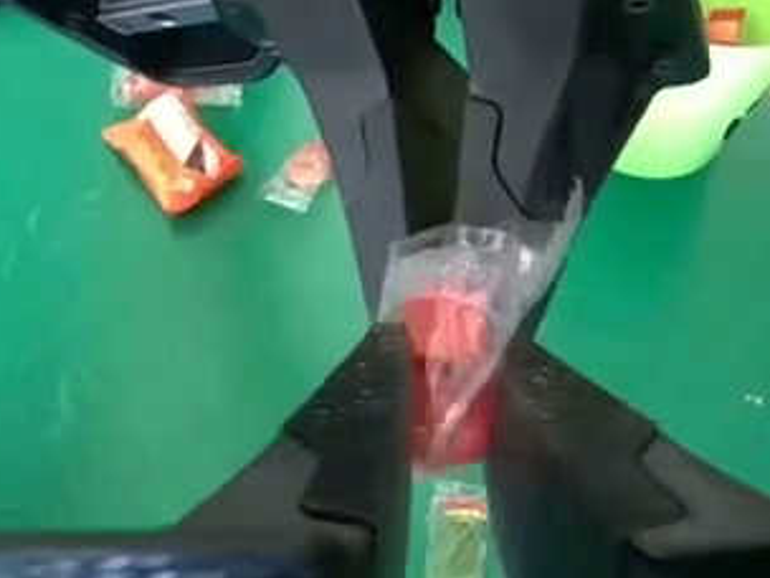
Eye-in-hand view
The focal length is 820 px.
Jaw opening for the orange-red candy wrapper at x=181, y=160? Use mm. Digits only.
46
